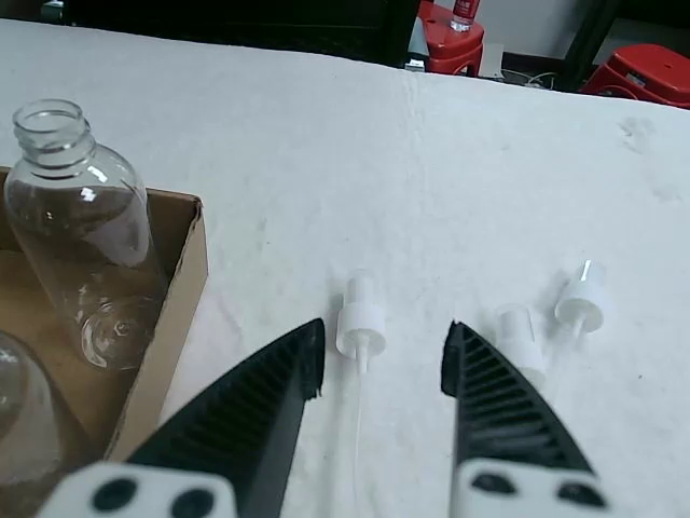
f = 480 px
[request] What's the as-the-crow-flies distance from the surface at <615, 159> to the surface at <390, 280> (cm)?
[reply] Best guess: 25.7cm.
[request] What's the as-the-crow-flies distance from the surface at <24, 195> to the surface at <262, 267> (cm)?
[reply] Best guess: 14.2cm.
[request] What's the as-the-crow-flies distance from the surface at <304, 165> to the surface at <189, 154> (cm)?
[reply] Best guess: 8.1cm.
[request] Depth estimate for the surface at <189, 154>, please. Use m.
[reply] I'd say 0.343m.
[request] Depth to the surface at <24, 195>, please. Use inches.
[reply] Its depth is about 6.2in.
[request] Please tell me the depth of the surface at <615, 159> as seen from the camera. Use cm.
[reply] Its depth is about 42.1cm.
